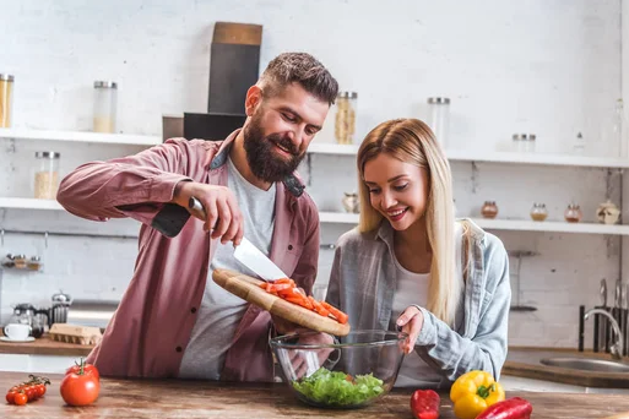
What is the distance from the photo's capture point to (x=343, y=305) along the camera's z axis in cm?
268

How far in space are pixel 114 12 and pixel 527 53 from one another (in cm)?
240

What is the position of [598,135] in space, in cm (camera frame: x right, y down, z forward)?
(166, -43, 507)

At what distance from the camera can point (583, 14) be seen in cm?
511

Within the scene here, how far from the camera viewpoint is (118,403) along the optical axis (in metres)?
2.06

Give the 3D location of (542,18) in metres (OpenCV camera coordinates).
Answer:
(1.34, -1.12, 5.09)

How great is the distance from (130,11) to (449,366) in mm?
3316

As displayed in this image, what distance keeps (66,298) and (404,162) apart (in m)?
2.71

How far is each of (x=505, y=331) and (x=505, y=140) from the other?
8.78 feet

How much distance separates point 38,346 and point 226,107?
1.54m

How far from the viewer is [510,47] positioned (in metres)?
5.08

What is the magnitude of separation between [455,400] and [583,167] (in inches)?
130

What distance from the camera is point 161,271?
8.21ft

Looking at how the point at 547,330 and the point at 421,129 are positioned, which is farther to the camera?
the point at 547,330

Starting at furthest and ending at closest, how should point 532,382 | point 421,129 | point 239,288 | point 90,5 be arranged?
point 90,5 > point 532,382 > point 421,129 > point 239,288

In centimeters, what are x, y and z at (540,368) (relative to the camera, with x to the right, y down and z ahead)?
(106, 75, 409)

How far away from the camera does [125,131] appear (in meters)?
4.88

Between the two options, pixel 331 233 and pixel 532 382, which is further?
pixel 331 233

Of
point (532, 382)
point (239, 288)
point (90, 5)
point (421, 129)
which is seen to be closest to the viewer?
point (239, 288)

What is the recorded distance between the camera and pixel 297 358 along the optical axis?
83.3 inches

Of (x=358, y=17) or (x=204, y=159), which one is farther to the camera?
(x=358, y=17)

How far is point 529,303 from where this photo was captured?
5.04m

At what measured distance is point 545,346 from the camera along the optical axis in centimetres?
503
